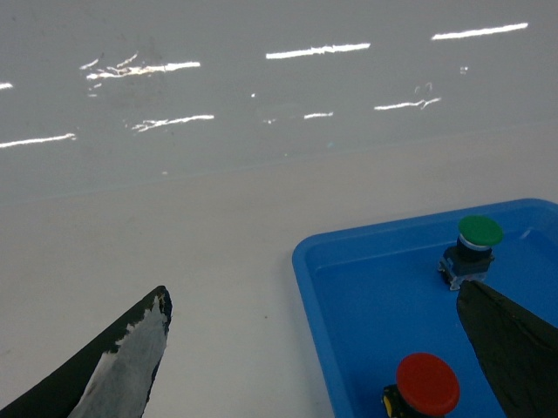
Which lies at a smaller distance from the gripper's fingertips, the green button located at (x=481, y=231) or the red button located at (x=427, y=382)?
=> the red button
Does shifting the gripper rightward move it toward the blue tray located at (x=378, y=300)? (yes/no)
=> yes
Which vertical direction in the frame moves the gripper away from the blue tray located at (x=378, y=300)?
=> up
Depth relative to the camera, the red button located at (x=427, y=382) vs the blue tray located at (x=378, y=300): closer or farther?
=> closer
